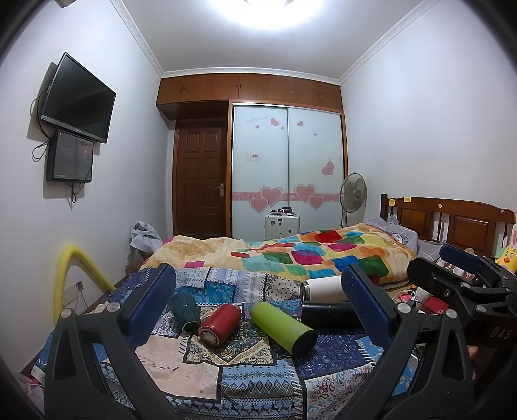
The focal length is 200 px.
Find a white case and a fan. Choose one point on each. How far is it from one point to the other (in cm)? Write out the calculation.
White case: pixel (283, 225), depth ≈ 200.3 cm
Fan: pixel (353, 194), depth ≈ 189.4 cm
Gap in the image plane ≈ 79.6 cm
Depth gap = 200.3 − 189.4 = 10.9 cm
Total distance = √(gap in the image plane² + depth gap²) = √(79.6² + 10.9²) = 80.3 cm
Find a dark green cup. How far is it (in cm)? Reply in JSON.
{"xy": [185, 311], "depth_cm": 38.3}
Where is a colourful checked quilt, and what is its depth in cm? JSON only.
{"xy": [323, 255], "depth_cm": 102.0}
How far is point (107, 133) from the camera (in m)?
1.112
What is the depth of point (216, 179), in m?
2.833
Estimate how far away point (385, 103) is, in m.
1.450
